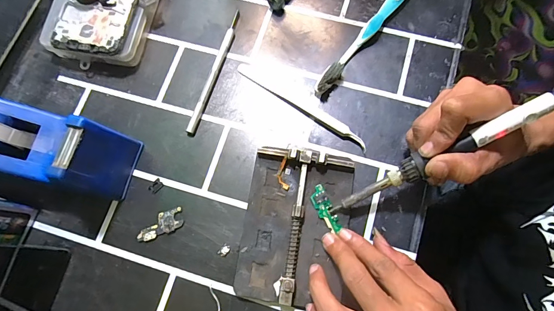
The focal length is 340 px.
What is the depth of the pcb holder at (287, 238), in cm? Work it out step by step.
Opposite edges: (287, 146), (287, 310)
True span across the line of sight ≈ 14.1 cm
Apparent span = 310 - 146 = 164 px
Distance = focal length × true span / apparent span = 340 × 14.1 / 164 = 29.2 cm
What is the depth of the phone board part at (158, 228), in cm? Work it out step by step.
Opposite edges: (136, 239), (183, 220)
True span across the line of sight ≈ 4.5 cm
Apparent span = √((183 - 136)² + (239 - 220)²) = 51 px
Distance = focal length × true span / apparent span = 340 × 4.5 / 51 = 30.0 cm
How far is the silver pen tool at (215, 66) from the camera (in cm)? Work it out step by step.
Opposite edges: (239, 12), (188, 135)
True span across the line of sight ≈ 13.3 cm
Apparent span = √((239 - 188)² + (135 - 12)²) = 133 px
Distance = focal length × true span / apparent span = 340 × 13.3 / 133 = 34.0 cm
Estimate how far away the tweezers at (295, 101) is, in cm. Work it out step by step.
Opposite edges: (239, 64), (365, 145)
True span across the line of sight ≈ 14.3 cm
Apparent span = √((365 - 239)² + (145 - 64)²) = 150 px
Distance = focal length × true span / apparent span = 340 × 14.3 / 150 = 32.4 cm
